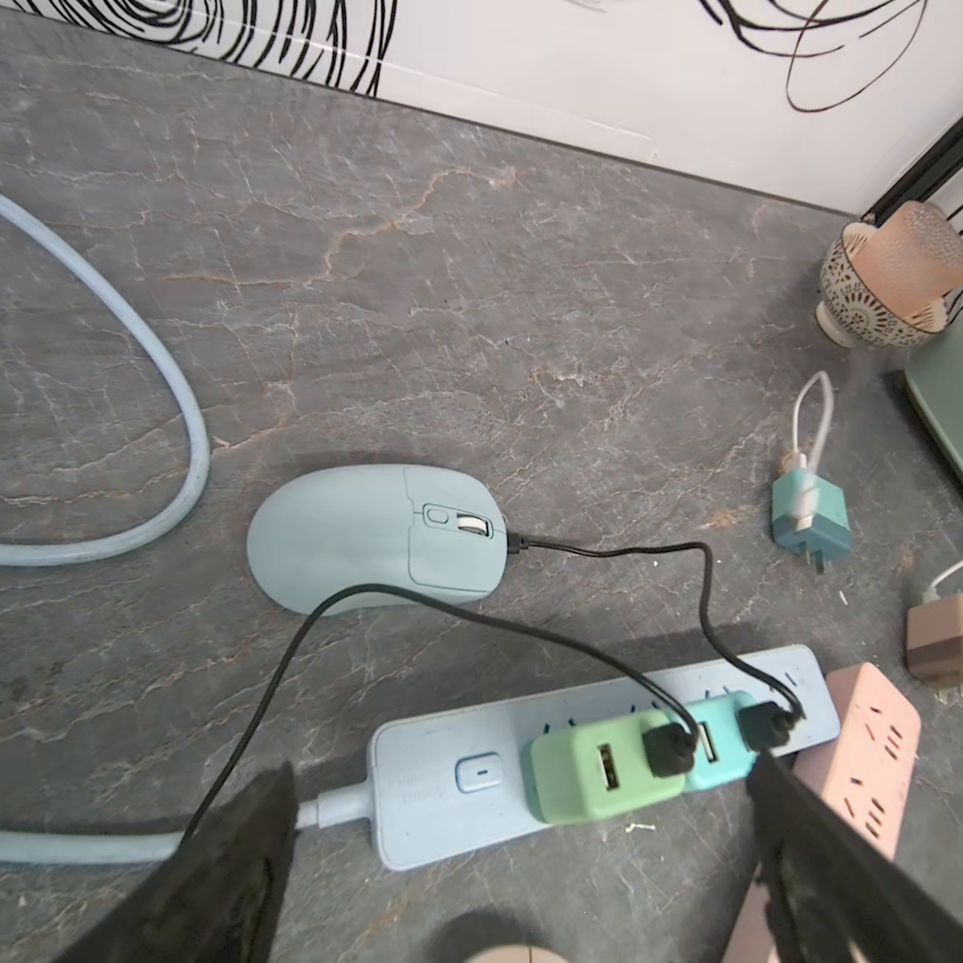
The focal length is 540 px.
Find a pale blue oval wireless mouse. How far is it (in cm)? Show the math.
Pixel: (367, 537)
Endpoints: (246, 544), (505, 529)
Span in the image = √((505 - 246)² + (544 - 529)²) = 259 px
True span ≈ 11.0 cm
Distance = focal length × true span / span in the image = 540 × 11.0 / 259 = 22.9 cm
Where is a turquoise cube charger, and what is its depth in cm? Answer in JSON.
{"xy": [713, 750], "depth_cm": 19.0}
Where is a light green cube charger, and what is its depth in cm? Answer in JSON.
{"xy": [587, 771], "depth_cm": 17.1}
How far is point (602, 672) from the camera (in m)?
0.27
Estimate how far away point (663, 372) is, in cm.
38.2
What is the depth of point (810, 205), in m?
0.64
